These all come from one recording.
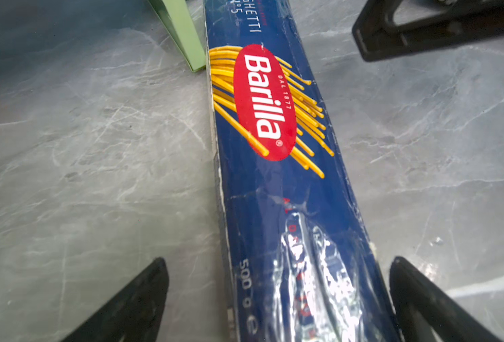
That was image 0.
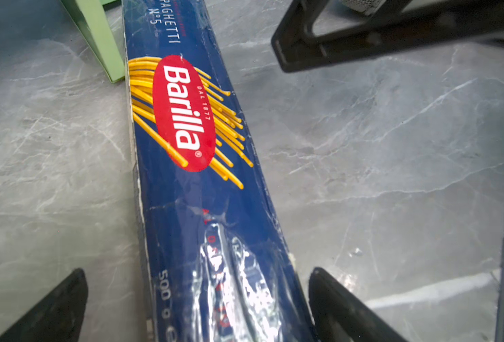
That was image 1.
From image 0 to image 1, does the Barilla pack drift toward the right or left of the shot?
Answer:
Left
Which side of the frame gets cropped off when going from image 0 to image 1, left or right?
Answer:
Left
